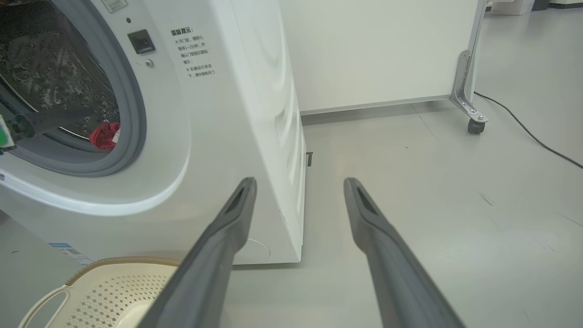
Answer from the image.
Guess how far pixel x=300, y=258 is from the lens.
0.456 m

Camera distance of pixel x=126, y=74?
0.239 m

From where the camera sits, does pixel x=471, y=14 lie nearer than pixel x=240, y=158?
no

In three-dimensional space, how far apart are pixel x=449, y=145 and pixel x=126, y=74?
0.802 m

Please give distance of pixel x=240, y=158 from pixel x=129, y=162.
0.175 m

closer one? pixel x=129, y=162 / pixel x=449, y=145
pixel x=129, y=162

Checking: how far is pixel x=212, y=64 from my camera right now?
0.218 m

